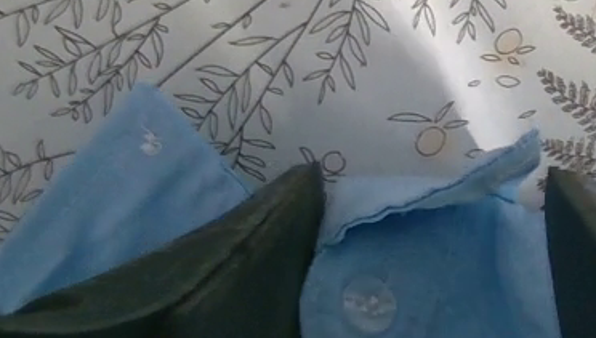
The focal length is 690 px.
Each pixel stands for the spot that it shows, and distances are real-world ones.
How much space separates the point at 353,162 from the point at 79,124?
0.063 meters

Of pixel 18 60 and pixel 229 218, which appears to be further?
pixel 18 60

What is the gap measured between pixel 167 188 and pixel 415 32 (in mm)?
69

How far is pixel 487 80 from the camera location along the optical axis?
177 mm

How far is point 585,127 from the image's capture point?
187 millimetres

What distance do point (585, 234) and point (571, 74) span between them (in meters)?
0.098

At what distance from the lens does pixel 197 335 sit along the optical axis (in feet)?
0.222

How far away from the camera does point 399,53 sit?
17.0cm

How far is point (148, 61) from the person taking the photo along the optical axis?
160mm

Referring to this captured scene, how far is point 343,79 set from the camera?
17.0cm

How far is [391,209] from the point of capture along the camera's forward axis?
0.492ft

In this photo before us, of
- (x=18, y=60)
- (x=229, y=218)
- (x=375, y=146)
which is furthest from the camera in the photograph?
(x=375, y=146)

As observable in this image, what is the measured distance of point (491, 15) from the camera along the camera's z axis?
0.561ft

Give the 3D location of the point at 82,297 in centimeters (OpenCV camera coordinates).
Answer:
(-2.3, 1.4, 8.6)

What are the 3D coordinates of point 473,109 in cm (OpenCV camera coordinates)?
(4.7, -1.6, 17.9)

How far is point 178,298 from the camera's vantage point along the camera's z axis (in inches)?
3.30

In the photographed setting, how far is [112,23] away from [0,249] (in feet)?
0.178

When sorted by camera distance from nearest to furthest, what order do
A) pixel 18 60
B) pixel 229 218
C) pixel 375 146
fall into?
1. pixel 229 218
2. pixel 18 60
3. pixel 375 146

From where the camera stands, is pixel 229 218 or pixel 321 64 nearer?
pixel 229 218

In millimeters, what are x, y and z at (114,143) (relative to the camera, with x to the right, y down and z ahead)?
(-38, -6, 159)

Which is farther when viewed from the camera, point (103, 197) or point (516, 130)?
point (516, 130)
